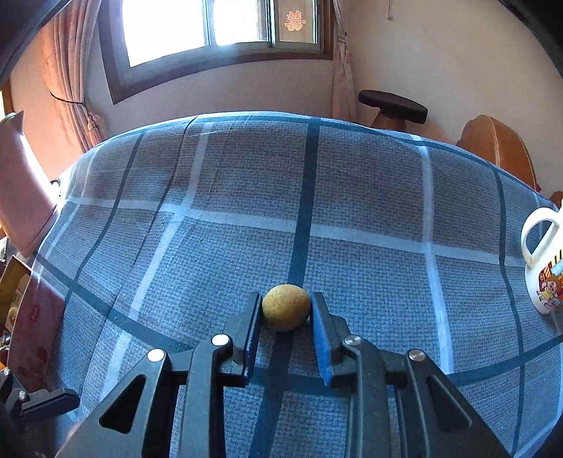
[request] For my lab report, what is the width of the small yellow fruit at (286, 305)?
[reply] 2.5 centimeters
[request] Give the depth of the small yellow fruit at (286, 305) relative to the camera.
[reply] 10.5 centimeters
